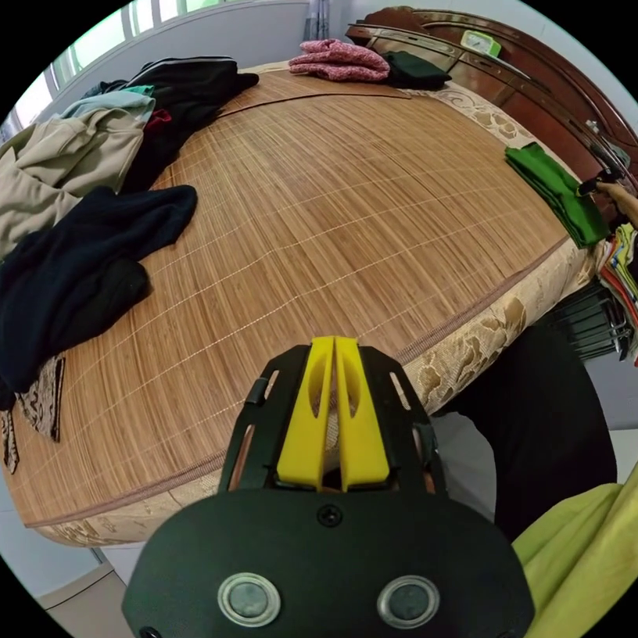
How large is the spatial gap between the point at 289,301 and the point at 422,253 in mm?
235

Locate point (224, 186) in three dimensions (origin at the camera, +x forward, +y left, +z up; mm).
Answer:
(408, 201, 286)

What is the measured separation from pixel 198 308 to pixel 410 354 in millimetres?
313

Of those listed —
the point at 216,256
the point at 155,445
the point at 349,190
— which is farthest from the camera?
the point at 349,190

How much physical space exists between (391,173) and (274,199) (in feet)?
0.873

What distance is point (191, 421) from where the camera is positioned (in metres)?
0.246

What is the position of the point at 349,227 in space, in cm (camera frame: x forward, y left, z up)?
(36.1, -5.1, 15.7)

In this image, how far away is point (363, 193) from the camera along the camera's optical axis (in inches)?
15.59

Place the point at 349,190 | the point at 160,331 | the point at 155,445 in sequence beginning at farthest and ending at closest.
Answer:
1. the point at 349,190
2. the point at 160,331
3. the point at 155,445

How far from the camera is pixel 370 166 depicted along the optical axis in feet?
1.424

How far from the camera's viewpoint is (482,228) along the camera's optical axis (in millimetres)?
378

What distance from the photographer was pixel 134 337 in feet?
0.948

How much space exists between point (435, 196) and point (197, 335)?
52.5 cm

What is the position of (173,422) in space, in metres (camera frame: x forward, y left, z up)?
(0.244, 0.201, -0.135)

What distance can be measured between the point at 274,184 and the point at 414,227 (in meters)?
0.285

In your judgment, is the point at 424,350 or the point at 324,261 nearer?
the point at 424,350

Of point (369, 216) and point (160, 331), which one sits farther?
point (369, 216)

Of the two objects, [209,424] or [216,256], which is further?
[216,256]

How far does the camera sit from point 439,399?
292 millimetres

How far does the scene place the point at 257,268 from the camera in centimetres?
33.0

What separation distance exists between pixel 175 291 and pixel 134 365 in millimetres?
136

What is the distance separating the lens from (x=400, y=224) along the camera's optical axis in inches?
14.46

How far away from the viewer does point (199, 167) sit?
0.444m
